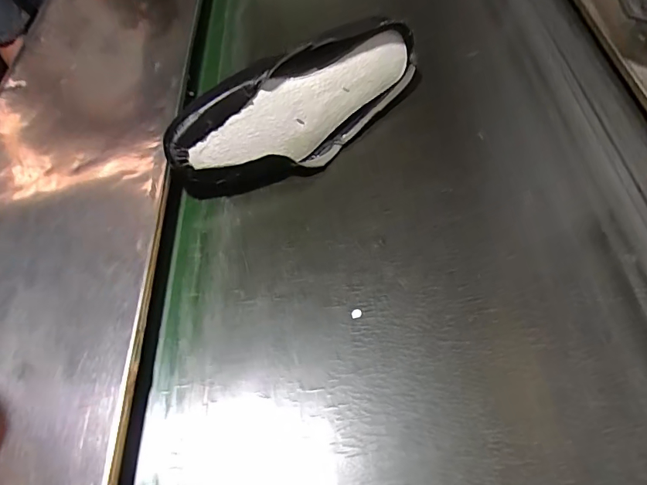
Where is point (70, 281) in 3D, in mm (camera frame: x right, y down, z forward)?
(-206, 32, 355)

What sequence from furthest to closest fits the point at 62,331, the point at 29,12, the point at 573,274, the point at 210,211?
the point at 29,12 → the point at 210,211 → the point at 573,274 → the point at 62,331

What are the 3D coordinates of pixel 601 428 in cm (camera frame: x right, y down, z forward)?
(19.5, 13.1, 30.9)

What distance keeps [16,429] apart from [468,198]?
1.369 ft

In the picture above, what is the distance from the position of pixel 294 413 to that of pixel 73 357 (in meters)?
0.170

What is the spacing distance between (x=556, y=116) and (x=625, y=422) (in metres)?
0.295

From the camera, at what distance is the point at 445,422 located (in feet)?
1.034

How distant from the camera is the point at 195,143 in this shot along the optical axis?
0.389 m

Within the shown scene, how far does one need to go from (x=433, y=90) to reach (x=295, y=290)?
31.3 centimetres

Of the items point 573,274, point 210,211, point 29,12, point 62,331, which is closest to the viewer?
point 62,331

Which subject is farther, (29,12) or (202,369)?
(29,12)

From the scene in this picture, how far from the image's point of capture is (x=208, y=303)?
372mm

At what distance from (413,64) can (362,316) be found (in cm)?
31.2

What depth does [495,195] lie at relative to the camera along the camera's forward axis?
0.419 meters

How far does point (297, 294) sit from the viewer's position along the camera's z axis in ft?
1.246

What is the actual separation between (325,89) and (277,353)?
0.872ft

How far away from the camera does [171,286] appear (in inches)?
15.01

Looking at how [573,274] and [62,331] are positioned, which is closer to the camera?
[62,331]

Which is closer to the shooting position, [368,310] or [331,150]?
[368,310]

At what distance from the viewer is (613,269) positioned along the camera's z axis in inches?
14.57

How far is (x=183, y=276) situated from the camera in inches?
15.13

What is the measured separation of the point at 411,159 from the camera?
47.0 cm

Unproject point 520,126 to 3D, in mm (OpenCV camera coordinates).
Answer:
(200, -118, 445)
